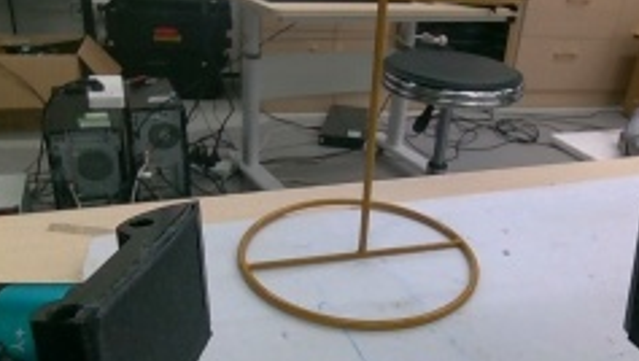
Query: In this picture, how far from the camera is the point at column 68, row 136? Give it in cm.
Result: 142.8 cm
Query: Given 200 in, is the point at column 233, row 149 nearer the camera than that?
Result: yes
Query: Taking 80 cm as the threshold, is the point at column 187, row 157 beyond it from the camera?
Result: yes
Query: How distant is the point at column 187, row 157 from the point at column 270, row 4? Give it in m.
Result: 0.529 m
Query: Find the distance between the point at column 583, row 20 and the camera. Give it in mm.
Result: 2970 mm
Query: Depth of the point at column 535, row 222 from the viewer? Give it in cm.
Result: 45.9 cm
